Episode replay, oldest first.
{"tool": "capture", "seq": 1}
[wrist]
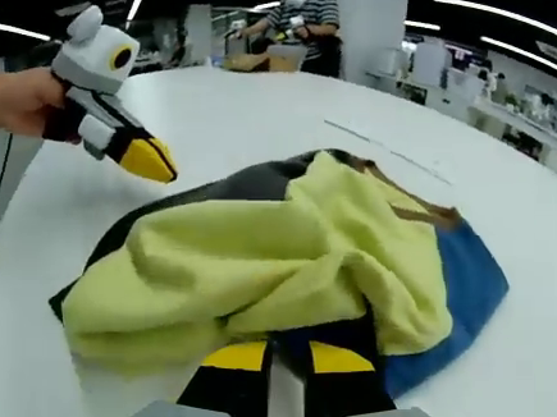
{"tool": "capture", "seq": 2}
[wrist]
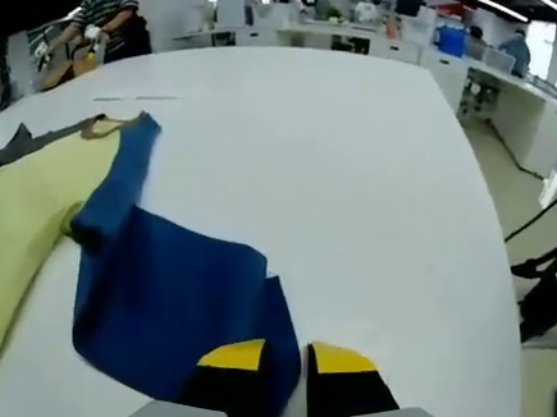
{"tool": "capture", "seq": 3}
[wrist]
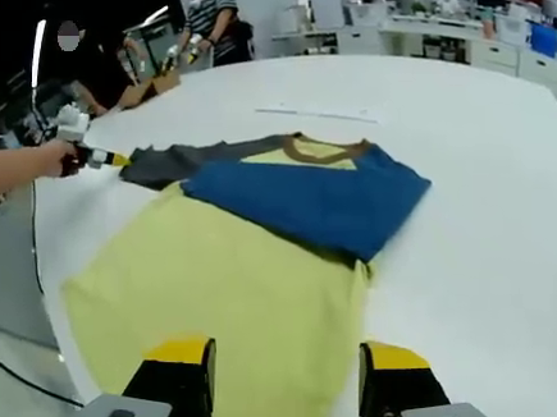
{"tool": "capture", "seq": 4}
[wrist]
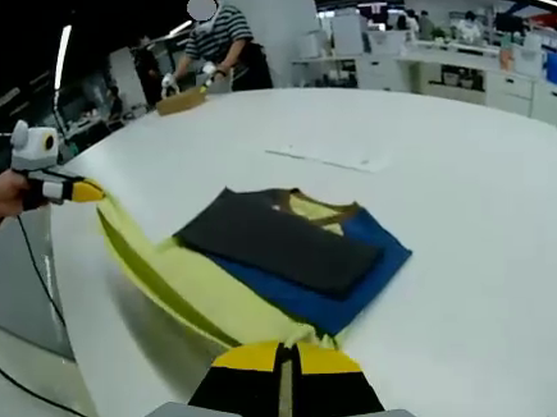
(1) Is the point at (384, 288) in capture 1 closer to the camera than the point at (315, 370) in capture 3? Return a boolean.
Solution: True
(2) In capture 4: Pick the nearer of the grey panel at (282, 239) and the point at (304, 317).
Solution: The point at (304, 317)
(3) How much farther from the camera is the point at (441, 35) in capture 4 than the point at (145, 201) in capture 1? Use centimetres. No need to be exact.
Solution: 314 cm
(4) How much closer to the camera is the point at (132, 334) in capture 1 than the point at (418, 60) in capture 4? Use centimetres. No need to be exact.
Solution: 164 cm
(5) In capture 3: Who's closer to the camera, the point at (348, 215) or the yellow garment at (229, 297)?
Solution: The yellow garment at (229, 297)
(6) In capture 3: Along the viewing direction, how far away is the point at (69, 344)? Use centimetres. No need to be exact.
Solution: 22 cm
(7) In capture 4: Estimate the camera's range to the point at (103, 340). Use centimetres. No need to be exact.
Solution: 28 cm
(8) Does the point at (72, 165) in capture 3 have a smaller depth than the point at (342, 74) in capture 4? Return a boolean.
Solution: True
